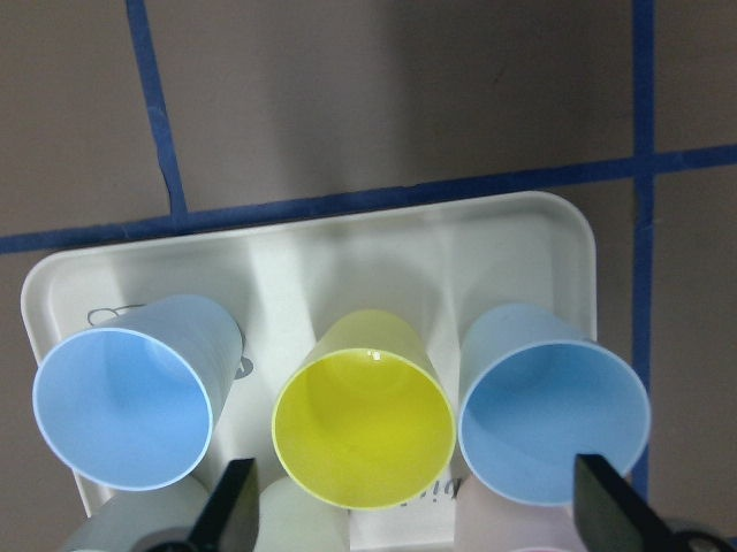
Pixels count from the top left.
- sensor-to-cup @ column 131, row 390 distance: 26.4 cm
